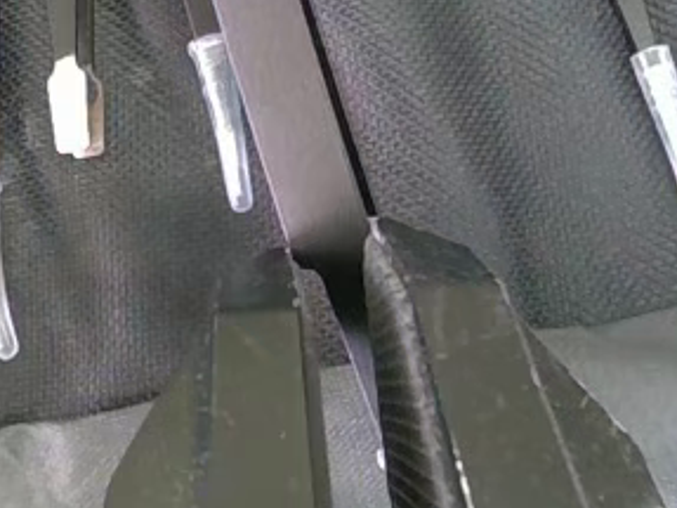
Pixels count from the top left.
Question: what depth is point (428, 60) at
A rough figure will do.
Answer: It's about 0.13 m away.

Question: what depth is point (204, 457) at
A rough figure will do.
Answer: It's about 0.07 m away.

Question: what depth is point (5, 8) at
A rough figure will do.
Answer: It's about 0.13 m away.

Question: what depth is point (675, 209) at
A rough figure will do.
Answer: It's about 0.14 m away.

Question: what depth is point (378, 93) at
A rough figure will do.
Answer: It's about 0.13 m away.

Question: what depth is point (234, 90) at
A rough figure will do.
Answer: It's about 0.13 m away.

